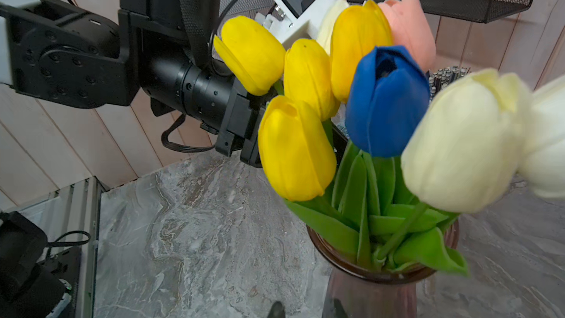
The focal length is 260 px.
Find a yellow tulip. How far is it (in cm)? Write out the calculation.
Position in the image: (249, 50)
Opposite edges: (230, 70), (272, 35)
Apparent size = √((272 - 230)² + (70 - 35)²) = 55 px
True size ≈ 3.2 cm
Depth = focal length · true size / apparent size = 260 · 3.2 / 55 = 15.1 cm
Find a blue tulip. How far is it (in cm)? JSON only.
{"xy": [389, 95], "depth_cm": 9.0}
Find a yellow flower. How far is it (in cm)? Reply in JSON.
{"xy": [360, 27], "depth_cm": 12.1}
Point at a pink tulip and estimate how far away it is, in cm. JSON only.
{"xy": [404, 14], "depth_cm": 14.0}
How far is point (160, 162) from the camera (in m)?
0.698
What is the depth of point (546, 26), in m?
0.408
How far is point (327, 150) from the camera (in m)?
0.123
